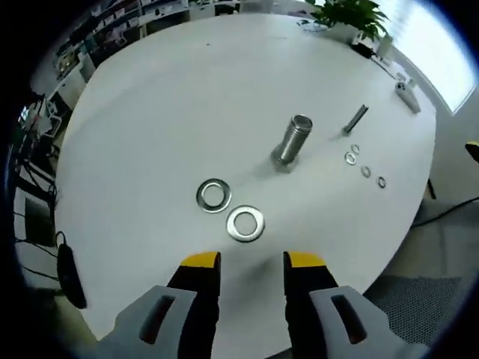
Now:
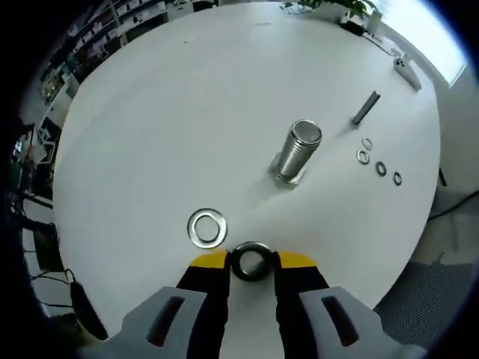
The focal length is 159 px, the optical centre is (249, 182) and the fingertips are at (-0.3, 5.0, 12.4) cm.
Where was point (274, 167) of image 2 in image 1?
[276, 152]
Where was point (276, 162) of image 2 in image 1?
[278, 149]
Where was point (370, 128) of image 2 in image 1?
[360, 136]
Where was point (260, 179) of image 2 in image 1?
[261, 162]
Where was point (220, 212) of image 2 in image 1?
[226, 183]
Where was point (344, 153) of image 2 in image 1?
[334, 154]
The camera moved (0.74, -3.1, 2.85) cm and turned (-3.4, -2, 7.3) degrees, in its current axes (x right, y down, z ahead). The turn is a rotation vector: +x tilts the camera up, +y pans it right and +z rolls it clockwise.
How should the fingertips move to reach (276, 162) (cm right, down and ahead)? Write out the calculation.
Same point in image 1: (278, 149)
Lens distortion: small
Without the rotation = (278, 149) rotated by (3.4, 2, -7.3) degrees = (279, 135)
Parallax in y = 135 − 162 = -27 px
Pixels from centre = 135 − 182 = -47 px
Depth = (focal length × move down − pixels from centre × move ahead) ÷ parallax = (159 × (-3.1) − (-47) × 2.85) ÷ (-27) = (-492.9 − (-133.95)) ÷ (-27) = -358.95 ÷ (-27) = 13.3 cm
Right of the camera = (x − centre x) × depth ÷ focal length = (276 − 249) × 13.3 ÷ 159 = 2.3 cm
Down from the camera = (y − centre y) × depth ÷ focal length = (162 − 182) × 13.3 ÷ 159 = -1.7 cm
From the fingertips = (right, down, depth) − fingertips = (2.3, -1.7, 13.3) − (-0.3, 5.0, 12.4) = (2.6, -6.7, 0.9) cm
Would closing now pinch that exact spot? no
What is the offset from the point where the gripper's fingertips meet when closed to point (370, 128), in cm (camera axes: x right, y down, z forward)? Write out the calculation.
Same point in image 1: (360, 136)
Lens distortion: significant, but it mostly cancels in the depth
Without the rotation = (360, 136) rotated by (3.4, 2, -7.3) degrees = (363, 109)
Parallax in y = 109 − 128 = -19 px
Pixels from centre = 109 − 182 = -73 px
Depth = (focal length × move down − pixels from centre × move ahead) ÷ parallax = (159 × (-3.1) − (-73) × 2.85) ÷ (-19) = (-492.9 − (-208.05)) ÷ (-19) = -284.85 ÷ (-19) = 15.0 cm
Right of the camera ≈ 15.5 cm
Down from the camera ≈ -7.0 cm
From the fingertips = (right, down, depth) − fingertips = (15.5, -7.0, 15.0) − (-0.3, 5.0, 12.4) = (15.8, -12.0, 2.6) cm
Would closing now pinch that exact spot? no
